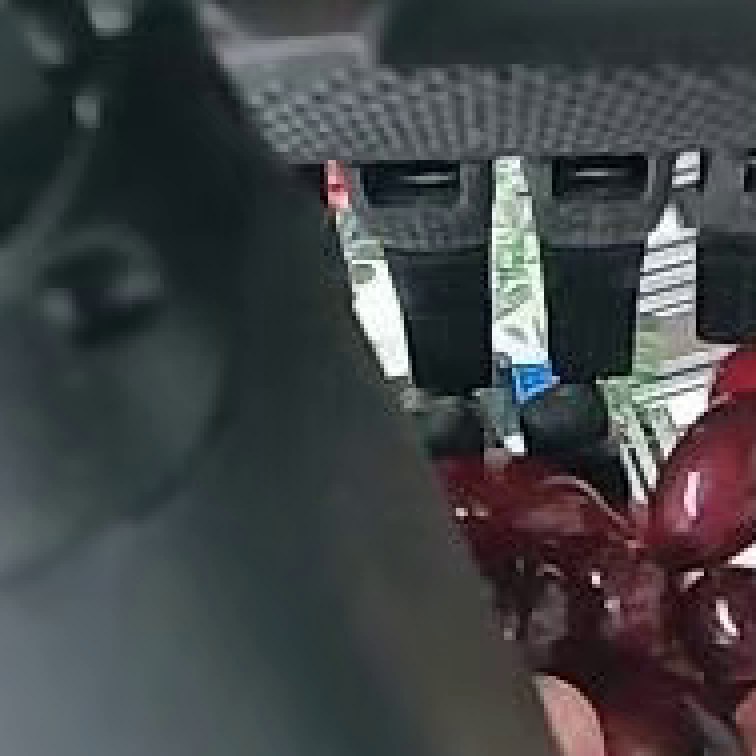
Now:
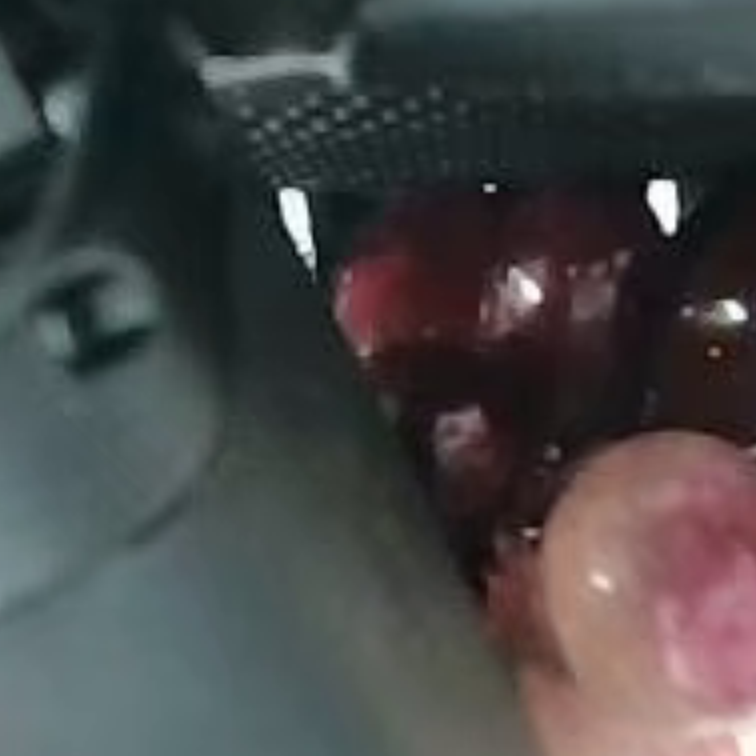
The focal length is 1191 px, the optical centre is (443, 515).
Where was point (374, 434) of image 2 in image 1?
on the gripper
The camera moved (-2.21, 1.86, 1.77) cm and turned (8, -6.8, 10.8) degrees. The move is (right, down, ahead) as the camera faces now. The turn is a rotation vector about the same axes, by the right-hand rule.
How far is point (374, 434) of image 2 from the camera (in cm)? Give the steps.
Match in image 1: it moves with the camera, so can't triangulate
Estimated depth ≈ 6.8 cm
